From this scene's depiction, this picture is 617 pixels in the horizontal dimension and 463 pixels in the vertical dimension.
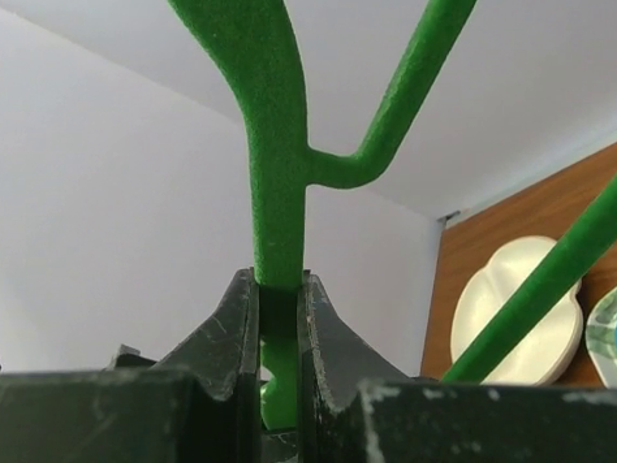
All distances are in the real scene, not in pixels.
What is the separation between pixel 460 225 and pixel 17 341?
0.707m

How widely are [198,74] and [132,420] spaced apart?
82.9cm

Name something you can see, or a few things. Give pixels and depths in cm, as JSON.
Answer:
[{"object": "green stem", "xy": [275, 138], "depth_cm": 9.8}]

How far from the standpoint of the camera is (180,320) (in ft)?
2.413

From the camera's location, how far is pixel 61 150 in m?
0.746

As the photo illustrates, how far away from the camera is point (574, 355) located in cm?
57.0

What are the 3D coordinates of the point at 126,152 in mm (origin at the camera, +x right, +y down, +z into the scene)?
(-284, -123, 784)

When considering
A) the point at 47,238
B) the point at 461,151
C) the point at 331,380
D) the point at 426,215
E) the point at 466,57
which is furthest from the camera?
the point at 426,215

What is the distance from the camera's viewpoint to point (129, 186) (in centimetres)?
77.0

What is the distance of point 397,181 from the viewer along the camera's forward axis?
0.913 metres

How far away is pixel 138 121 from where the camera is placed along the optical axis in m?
0.806

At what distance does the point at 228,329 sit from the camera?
100 mm

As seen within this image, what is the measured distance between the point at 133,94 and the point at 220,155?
0.564 ft

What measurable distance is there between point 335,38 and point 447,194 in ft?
1.197

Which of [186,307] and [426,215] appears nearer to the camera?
[186,307]

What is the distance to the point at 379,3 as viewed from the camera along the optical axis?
2.015 ft

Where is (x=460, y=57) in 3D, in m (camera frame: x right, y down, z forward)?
(0.192, -0.221, 0.653)

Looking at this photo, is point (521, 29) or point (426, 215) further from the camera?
point (426, 215)
